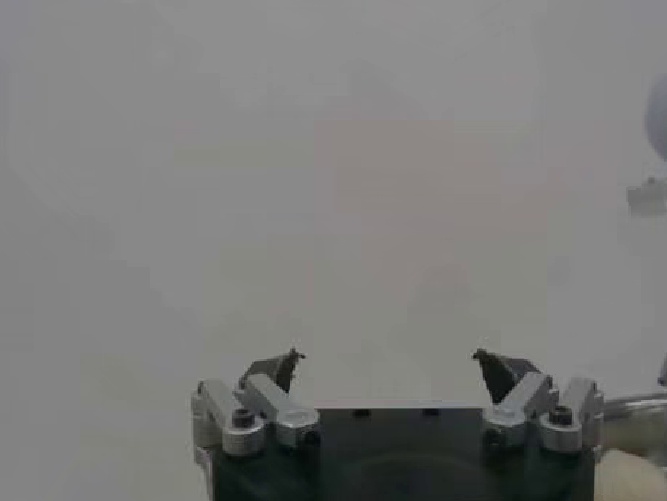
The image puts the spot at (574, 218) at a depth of sixty-eight centimetres.
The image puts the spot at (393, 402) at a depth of sixty-eight centimetres.
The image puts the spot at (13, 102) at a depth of seventy-one centimetres.
